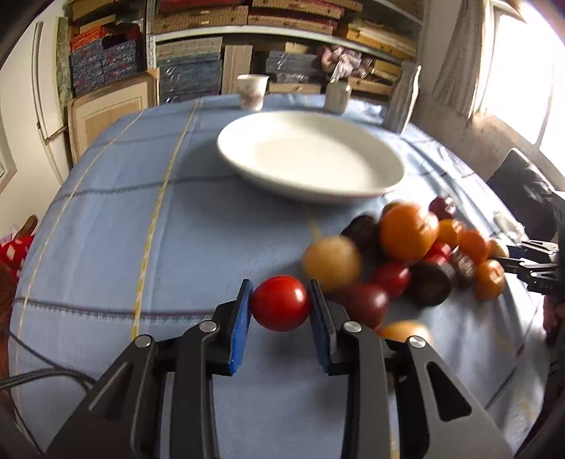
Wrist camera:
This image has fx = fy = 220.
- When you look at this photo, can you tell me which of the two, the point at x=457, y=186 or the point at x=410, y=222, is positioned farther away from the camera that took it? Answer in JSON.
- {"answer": "point at x=457, y=186"}
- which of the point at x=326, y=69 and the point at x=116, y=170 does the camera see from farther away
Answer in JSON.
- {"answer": "point at x=326, y=69"}
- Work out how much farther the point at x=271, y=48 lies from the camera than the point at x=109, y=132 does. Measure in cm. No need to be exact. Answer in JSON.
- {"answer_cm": 65}
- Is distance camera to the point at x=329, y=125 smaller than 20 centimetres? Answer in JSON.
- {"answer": false}
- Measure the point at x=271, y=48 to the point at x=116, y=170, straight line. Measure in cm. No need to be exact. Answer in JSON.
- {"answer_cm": 132}
